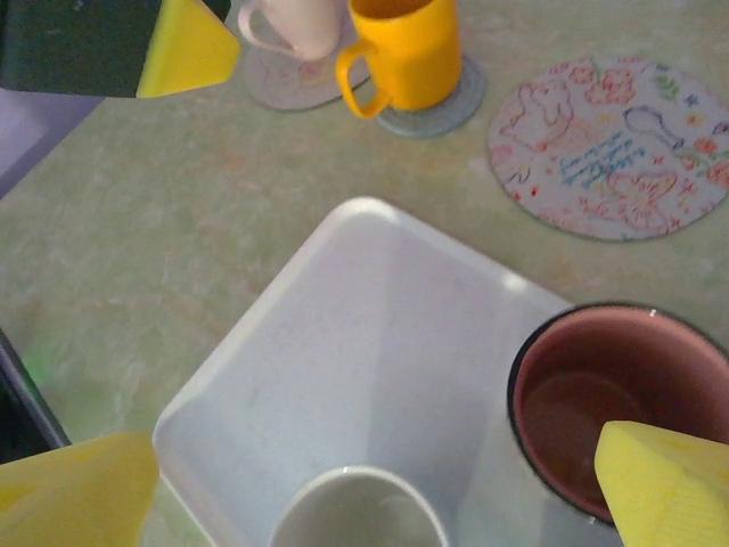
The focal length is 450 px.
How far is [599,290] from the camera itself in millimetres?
306

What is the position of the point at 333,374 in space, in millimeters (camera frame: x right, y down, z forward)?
(-26, 74, 330)

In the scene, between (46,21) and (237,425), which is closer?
(46,21)

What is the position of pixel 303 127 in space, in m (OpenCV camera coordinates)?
(-0.065, -0.149, 0.449)

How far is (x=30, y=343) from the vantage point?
430mm

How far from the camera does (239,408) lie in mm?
338

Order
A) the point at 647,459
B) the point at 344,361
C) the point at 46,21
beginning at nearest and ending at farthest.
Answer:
the point at 647,459, the point at 46,21, the point at 344,361

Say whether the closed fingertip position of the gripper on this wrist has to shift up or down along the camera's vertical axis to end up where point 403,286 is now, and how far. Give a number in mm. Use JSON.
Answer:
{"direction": "up", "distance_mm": 27}

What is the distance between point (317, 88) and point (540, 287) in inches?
12.25

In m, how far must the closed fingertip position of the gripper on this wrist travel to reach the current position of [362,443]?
0.226

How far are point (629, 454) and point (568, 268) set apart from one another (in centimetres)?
25.7

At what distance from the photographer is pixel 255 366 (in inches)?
13.74

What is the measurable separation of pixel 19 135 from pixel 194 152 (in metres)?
0.297

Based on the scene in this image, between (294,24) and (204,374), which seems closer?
(204,374)

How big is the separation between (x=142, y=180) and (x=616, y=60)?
48.0 cm

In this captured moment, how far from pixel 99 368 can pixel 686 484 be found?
0.440 metres

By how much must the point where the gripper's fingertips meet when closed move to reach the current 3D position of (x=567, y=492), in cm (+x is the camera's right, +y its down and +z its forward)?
(7.3, 4.5, 7.1)

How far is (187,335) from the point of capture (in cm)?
38.3

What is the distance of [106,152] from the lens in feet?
1.712

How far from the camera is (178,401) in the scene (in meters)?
0.345

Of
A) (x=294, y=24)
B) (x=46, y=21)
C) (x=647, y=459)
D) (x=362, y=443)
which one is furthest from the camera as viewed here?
(x=294, y=24)

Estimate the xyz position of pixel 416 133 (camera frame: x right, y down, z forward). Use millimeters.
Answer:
(44, -127, 400)

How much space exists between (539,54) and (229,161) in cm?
31.8

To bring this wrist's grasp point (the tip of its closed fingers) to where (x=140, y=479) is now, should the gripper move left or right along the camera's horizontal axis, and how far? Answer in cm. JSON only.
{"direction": "left", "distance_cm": 4.8}

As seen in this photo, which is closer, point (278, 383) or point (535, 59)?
point (278, 383)

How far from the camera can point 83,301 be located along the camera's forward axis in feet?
1.421

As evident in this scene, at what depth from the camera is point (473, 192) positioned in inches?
14.36
